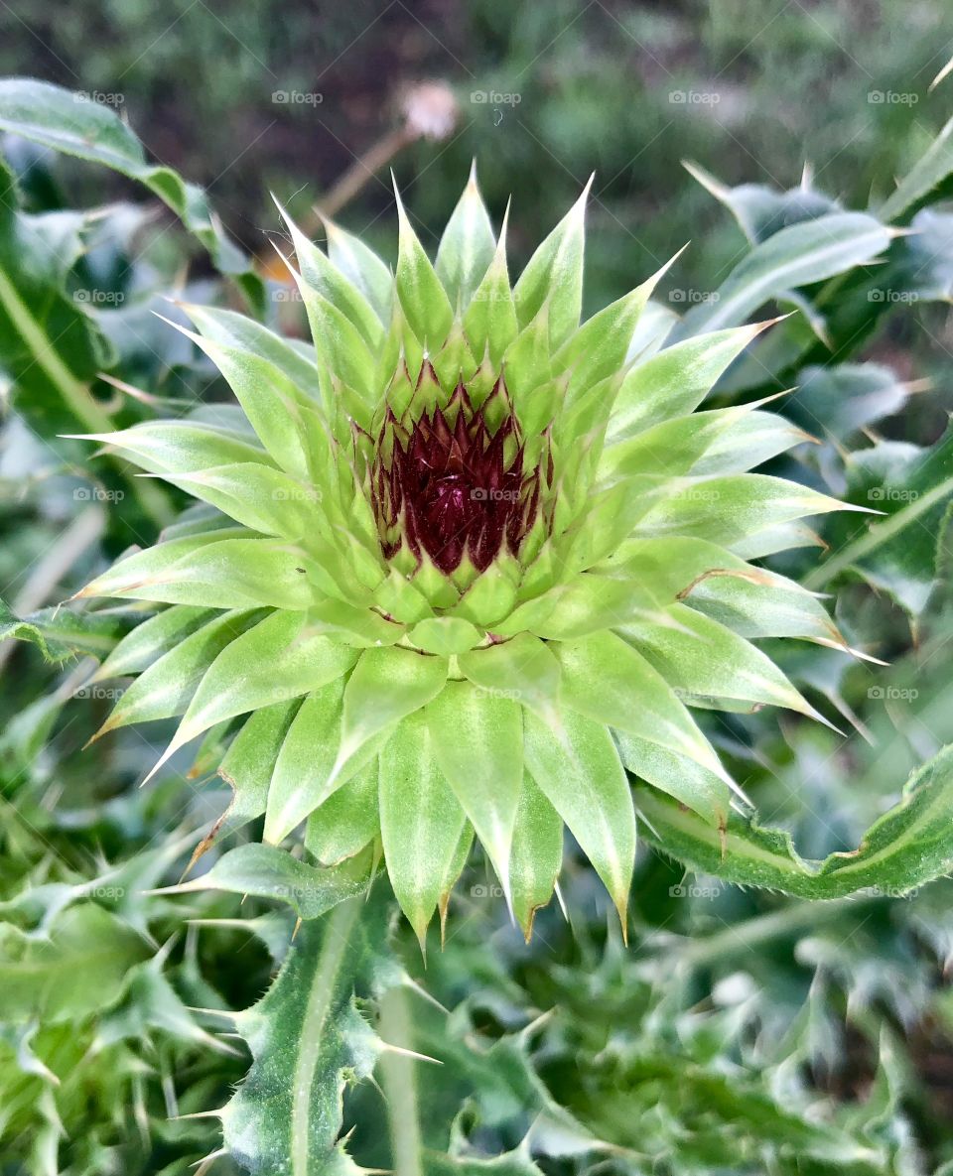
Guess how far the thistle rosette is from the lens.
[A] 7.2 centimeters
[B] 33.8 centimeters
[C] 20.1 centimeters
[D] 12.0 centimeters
[D] 12.0 centimeters
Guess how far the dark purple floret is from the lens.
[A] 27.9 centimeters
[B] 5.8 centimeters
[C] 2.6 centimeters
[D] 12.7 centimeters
[D] 12.7 centimeters
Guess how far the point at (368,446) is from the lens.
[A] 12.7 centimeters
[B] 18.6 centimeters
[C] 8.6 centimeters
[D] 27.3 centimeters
[A] 12.7 centimeters
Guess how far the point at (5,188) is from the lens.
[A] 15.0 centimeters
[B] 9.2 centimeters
[A] 15.0 centimeters
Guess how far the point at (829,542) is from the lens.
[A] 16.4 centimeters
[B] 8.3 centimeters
[A] 16.4 centimeters
